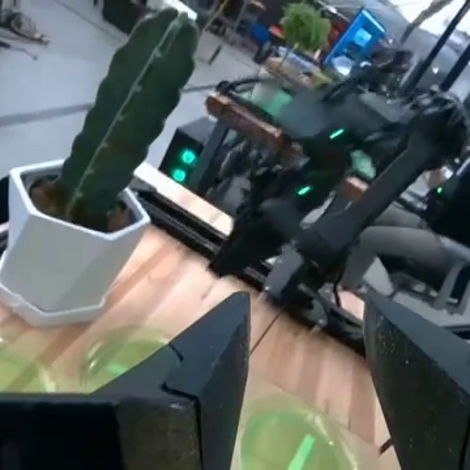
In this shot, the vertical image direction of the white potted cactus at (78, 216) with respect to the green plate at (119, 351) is up.
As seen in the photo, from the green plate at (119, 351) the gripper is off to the right.
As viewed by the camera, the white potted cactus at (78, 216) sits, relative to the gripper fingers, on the left.
